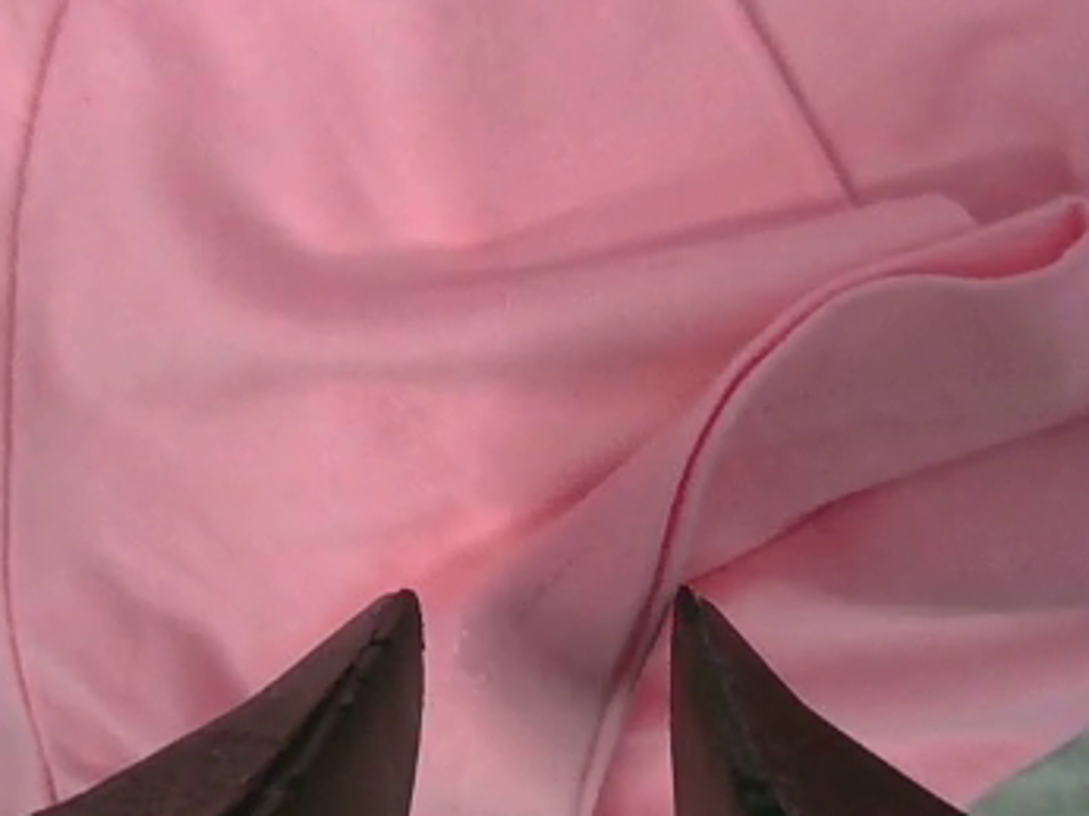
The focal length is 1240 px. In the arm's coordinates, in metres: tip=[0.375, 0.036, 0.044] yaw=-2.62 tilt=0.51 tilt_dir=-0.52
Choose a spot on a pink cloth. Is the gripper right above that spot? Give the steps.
Pink cloth: at (549, 171)
Where the gripper would land: (590, 544)
Gap right in the picture ≈ -0.008 m
Gap up in the picture ≈ 0.048 m
Picture right, in the arm's axes = (cos(yaw), sin(yaw)) = (cos(-2.62), sin(-2.62)) = (-0.867, -0.498)
Picture up, in the arm's axes = (-sin(yaw), cos(yaw)) = (0.498, -0.867)
Move = gap right · picture right + gap up · picture up = -0.008 · (-0.867, -0.498) + 0.048 · (0.498, -0.867) = (0.031, -0.038) m
Target = tip + move = (0.375, 0.036) + (0.031, -0.038) = (0.406, -0.002) m
Length of the move = √(0.031² + (-0.038)²) = 0.049 m
Lined up (within 0.02 m)? 0.049 ≥ 0.02, so no
